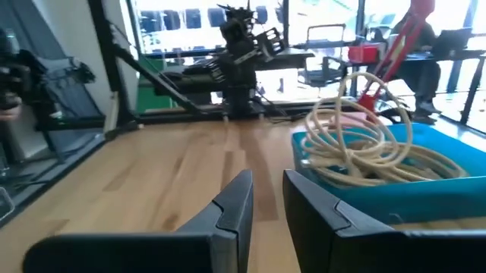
The horizontal and vertical correction to target the blue bin near 426,201 is 21.5 cm to the right and 13.0 cm down.
The remaining forward travel before the fingers are even with the blue bin near 426,201 is 16.5 cm.
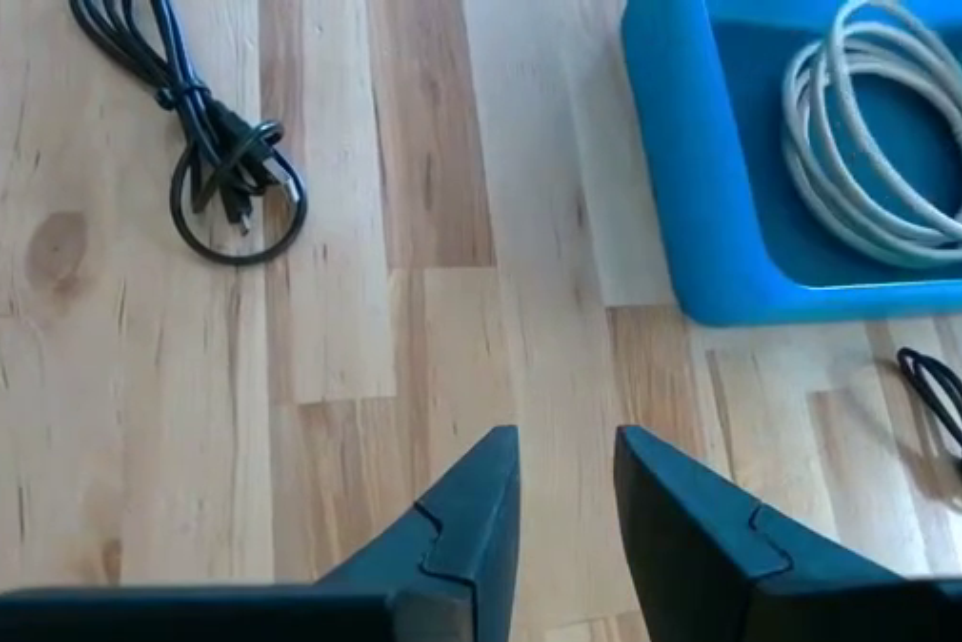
The horizontal and vertical correction to target the blue bin near 764,269 is 7.4 cm to the right and 0.5 cm up.
The remaining forward travel before the fingers are even with the blue bin near 764,269 is 11.0 cm.
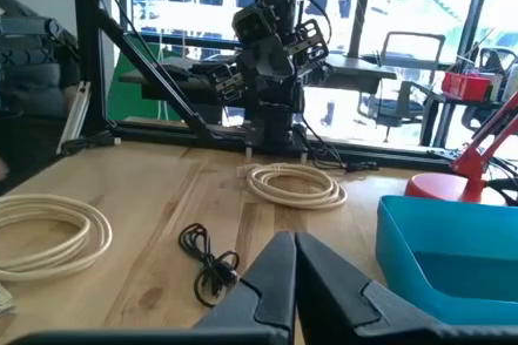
The horizontal and vertical correction to target the blue bin near 491,264 is 26.4 cm to the right and 19.8 cm down.
The remaining forward travel before the fingers are even with the blue bin near 491,264 is 29.4 cm.
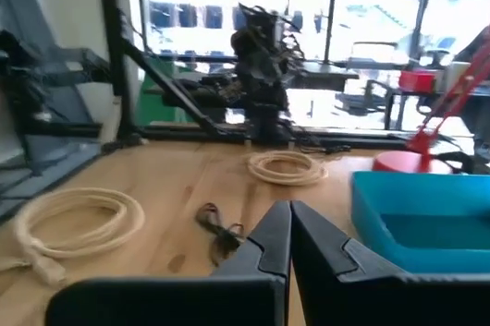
The horizontal and vertical correction to target the blue bin near 447,223 is 26.3 cm to the right and 19.2 cm down.
The remaining forward travel before the fingers are even with the blue bin near 447,223 is 29.0 cm.
